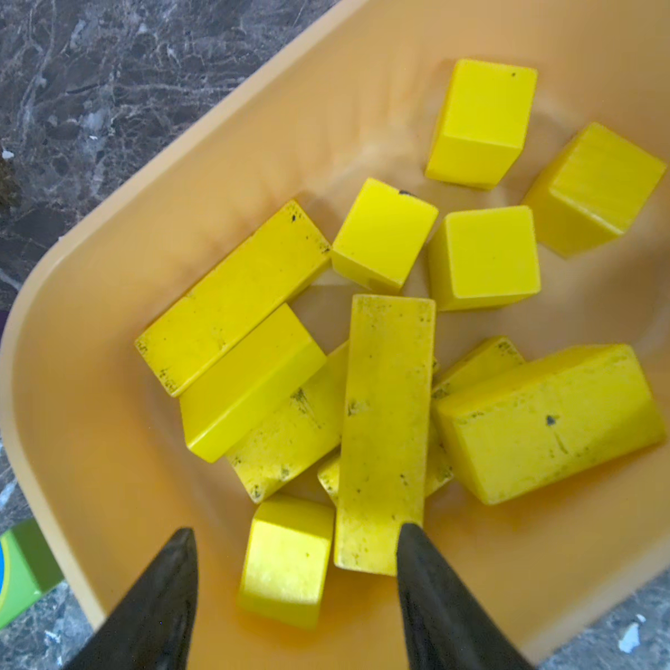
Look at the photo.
In the real world, how wide is the long yellow bar at (393, 324)?

2.9 centimetres

Depth to the long yellow bar at (393, 324), please.

13.5 centimetres

